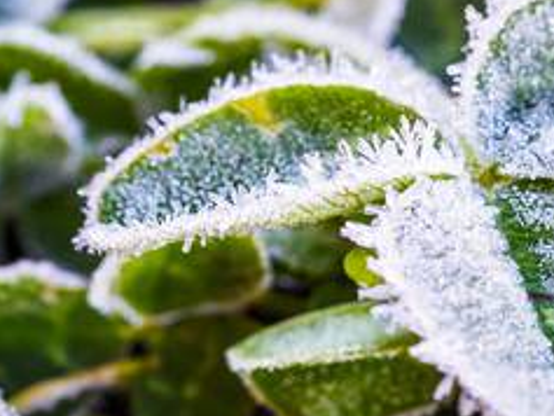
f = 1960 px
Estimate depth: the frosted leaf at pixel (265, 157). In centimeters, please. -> It's about 9.3 centimetres away.
